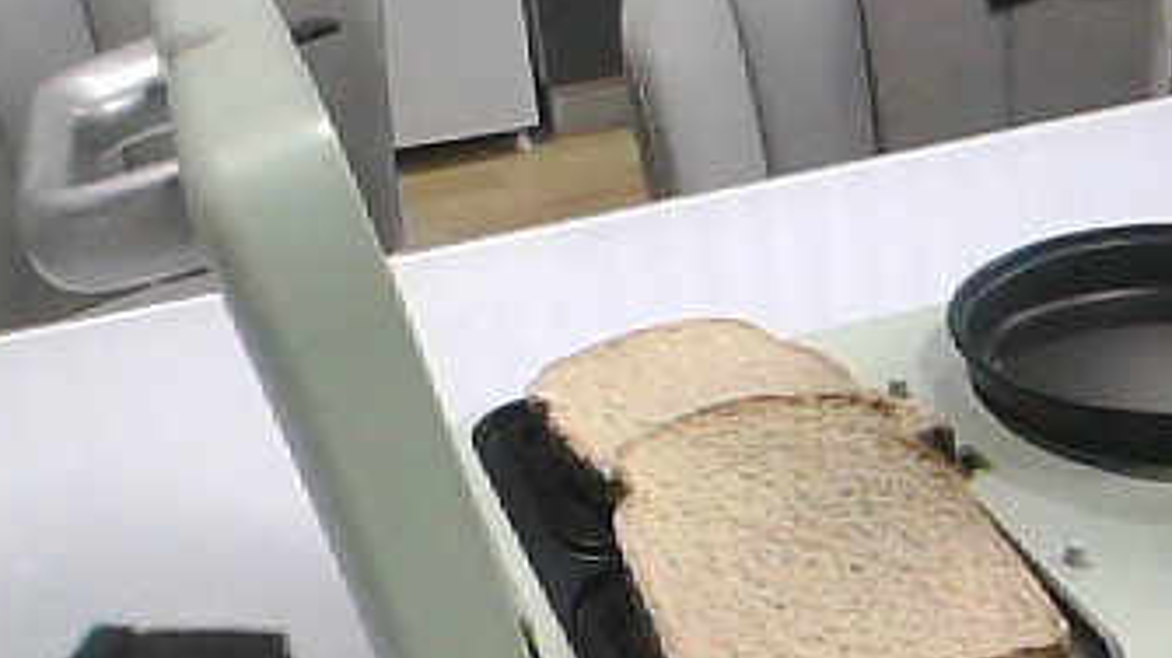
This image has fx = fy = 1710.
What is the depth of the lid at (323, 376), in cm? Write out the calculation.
Real size ≈ 3.0 cm
Edges: (271, 397), (414, 340)
Size in pixels = √((414 - 271)² + (397 - 340)²) = 154 px
Distance from the camera = focal length × real size / size in pixels = 1710 × 3.0 / 154 = 33.3 cm
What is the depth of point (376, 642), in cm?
36.6
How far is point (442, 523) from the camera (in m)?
0.350
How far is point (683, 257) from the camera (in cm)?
90.0
